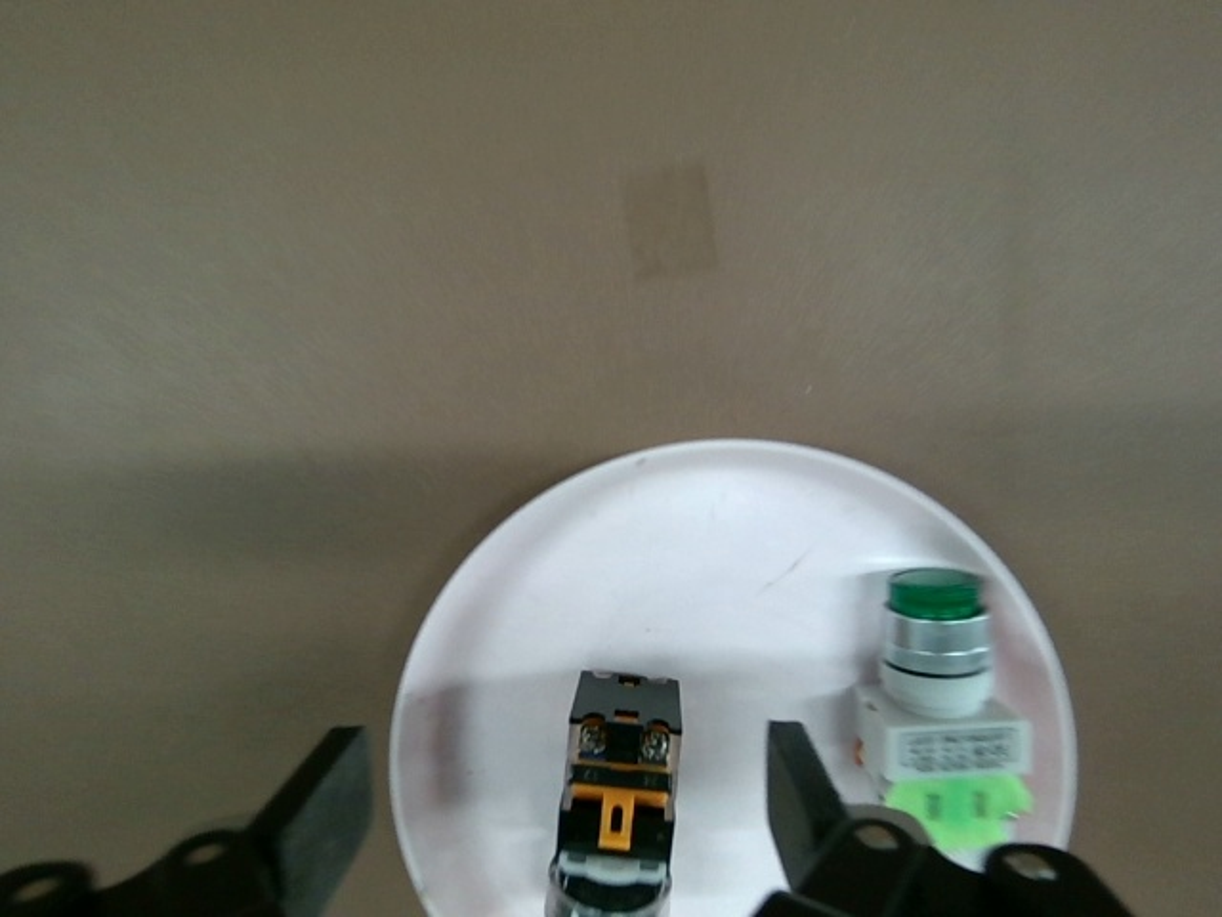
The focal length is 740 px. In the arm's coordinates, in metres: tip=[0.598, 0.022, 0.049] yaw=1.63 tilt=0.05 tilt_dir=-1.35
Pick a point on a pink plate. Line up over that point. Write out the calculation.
Pink plate: at (631, 545)
Spot straight below the gripper: (585, 682)
Gap right in the picture ~ 0.012 m
Gap up in the picture ~ 0.035 m
Picture right, in the arm's axes = (cos(yaw), sin(yaw)) = (cos(1.63), sin(1.63)) = (-0.059, 0.998)
Picture up, in the arm's axes = (-sin(yaw), cos(yaw)) = (-0.998, -0.059)
Move = gap right * picture right + gap up * picture up = 0.012 * (-0.059, 0.998) + 0.035 * (-0.998, -0.059) = (-0.036, 0.010) m
Goal = tip + move = (0.598, 0.022) + (-0.036, 0.010) = (0.562, 0.032) m
Distance to move = sqrt((-0.036)**2 + 0.010**2) = 0.037 m
Lined up already (within 0.02 m)? 0.037 >= 0.02, so no
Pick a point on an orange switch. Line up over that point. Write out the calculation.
Orange switch: at (619, 793)
Spot straight below the gripper: (585, 682)
Gap right in the picture ~ 0.010 m
Gap up in the picture ~ -0.020 m
Picture right, in the arm's axes = (cos(yaw), sin(yaw)) = (cos(1.63), sin(1.63)) = (-0.059, 0.998)
Picture up, in the arm's axes = (-sin(yaw), cos(yaw)) = (-0.998, -0.059)
Move = gap right * picture right + gap up * picture up = 0.010 * (-0.059, 0.998) + (-0.020) * (-0.998, -0.059) = (0.019, 0.011) m
Goal = tip + move = (0.598, 0.022) + (0.019, 0.011) = (0.617, 0.033) m
Distance to move = sqrt(0.019**2 + 0.011**2) = 0.022 m
Lined up already (within 0.02 m)? 0.022 >= 0.02, so no
